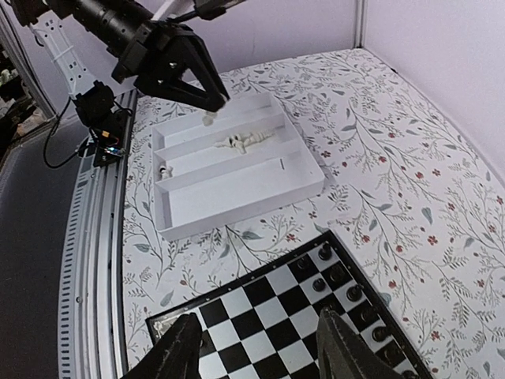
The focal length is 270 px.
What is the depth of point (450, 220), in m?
0.35
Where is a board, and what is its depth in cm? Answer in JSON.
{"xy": [258, 320], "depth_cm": 29.9}
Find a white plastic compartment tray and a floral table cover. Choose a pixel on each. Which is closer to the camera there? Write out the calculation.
White plastic compartment tray: pixel (218, 187), depth: about 45.1 cm
Floral table cover: pixel (411, 199), depth: about 38.7 cm
Depths: 38.7 < 45.1
Closer to the camera: floral table cover
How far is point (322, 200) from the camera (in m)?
0.41
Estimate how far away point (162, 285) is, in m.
0.36
